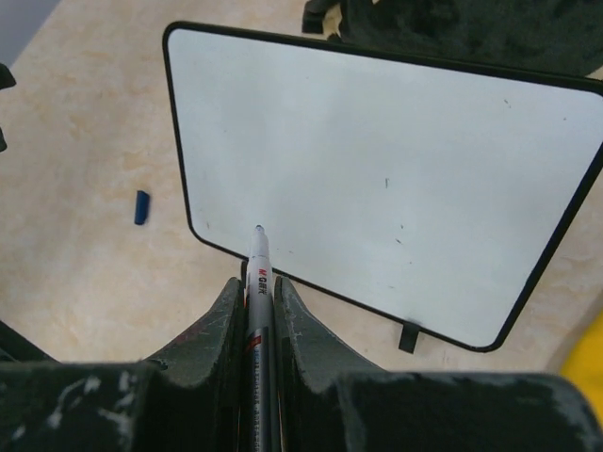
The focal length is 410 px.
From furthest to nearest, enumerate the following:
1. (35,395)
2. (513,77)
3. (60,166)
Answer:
(60,166) → (513,77) → (35,395)

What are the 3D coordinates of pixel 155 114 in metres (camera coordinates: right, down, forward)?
(-0.191, -0.147, 0.523)

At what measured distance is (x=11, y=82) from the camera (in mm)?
249

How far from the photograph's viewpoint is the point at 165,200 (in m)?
0.470

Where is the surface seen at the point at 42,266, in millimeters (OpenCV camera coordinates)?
(-314, 49, 472)

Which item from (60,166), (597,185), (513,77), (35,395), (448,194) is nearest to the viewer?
(35,395)

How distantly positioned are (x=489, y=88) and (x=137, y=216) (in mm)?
379

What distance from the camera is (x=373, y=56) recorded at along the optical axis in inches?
9.62

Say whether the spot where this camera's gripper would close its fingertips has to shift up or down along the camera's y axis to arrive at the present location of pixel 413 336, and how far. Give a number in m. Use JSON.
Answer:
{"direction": "down", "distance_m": 0.069}

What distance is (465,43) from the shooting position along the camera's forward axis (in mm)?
363

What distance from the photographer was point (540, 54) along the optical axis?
0.344 m

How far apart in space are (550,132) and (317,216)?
6.48 inches

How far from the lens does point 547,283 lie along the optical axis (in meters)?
0.364

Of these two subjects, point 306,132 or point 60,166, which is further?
point 60,166

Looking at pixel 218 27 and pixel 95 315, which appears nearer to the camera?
pixel 218 27

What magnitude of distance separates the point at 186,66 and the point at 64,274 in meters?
0.304

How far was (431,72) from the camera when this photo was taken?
234 millimetres

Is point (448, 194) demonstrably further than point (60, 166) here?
No

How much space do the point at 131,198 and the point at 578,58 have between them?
1.516ft

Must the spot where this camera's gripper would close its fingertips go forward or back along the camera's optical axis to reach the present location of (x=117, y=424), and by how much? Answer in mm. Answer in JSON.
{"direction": "back", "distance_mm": 118}

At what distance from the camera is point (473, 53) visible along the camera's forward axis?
1.204 ft

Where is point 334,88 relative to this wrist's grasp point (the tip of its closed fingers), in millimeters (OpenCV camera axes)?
(35, -110, 116)

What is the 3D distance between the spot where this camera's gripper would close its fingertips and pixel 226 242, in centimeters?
25.9

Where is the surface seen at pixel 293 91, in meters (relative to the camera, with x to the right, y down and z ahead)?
(-0.006, -0.092, 0.279)

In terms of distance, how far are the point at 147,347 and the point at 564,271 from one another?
399 mm

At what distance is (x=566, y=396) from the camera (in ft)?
0.117

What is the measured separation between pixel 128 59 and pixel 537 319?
1.941 feet
